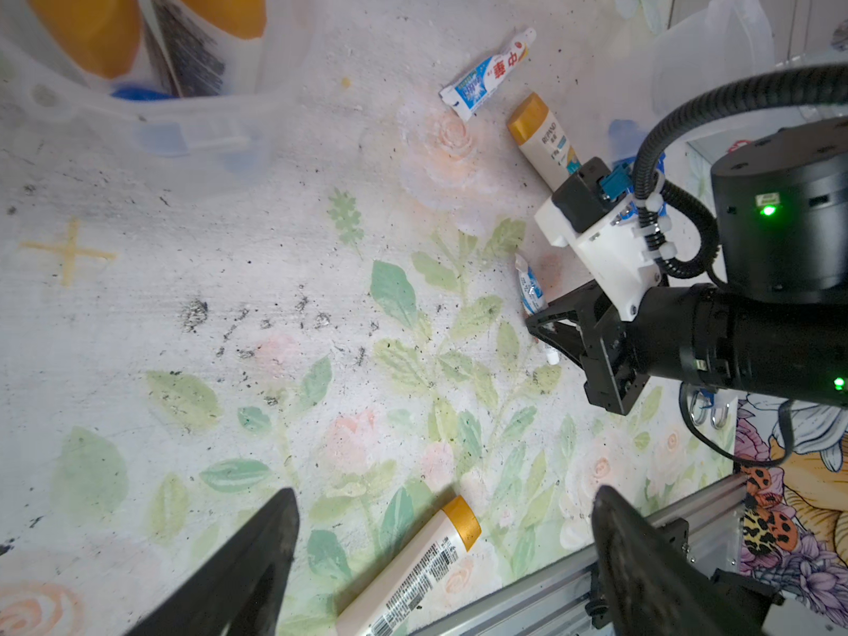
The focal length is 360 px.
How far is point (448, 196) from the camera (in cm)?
28.7
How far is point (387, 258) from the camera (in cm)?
26.3
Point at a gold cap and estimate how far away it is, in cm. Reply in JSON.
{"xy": [459, 513], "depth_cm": 28.8}
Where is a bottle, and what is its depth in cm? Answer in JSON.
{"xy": [374, 615], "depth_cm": 24.6}
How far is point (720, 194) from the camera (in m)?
0.16
